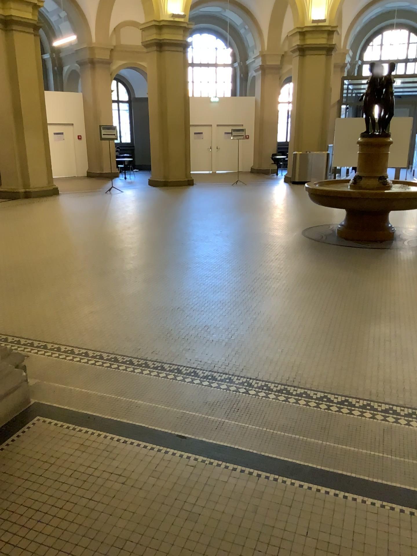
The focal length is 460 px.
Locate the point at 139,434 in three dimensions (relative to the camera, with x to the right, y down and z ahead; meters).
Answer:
(-0.37, 0.87, 2.46)

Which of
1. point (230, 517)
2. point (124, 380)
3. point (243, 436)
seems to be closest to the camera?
point (230, 517)

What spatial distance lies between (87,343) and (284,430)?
1753mm

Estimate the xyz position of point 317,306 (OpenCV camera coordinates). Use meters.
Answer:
(1.02, 0.32, 4.30)

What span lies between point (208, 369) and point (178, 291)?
1.61m

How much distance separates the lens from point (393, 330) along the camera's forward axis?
3.76 meters

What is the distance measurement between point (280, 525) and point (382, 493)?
505 mm

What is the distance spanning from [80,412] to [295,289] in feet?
8.95

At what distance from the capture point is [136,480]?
2.14m

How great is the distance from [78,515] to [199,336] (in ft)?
6.11

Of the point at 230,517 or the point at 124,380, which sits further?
the point at 124,380

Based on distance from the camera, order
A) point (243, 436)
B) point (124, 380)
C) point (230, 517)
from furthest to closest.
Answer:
point (124, 380)
point (243, 436)
point (230, 517)

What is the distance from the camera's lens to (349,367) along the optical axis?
3193 mm

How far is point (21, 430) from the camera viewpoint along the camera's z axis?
252 cm

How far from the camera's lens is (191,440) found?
2.41 m

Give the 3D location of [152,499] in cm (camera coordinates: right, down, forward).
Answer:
(-24, 100, 203)

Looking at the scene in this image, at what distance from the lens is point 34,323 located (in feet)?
12.9

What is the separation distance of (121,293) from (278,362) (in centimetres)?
198

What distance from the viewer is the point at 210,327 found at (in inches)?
151

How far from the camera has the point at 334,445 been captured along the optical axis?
238cm

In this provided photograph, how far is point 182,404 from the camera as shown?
2766 mm
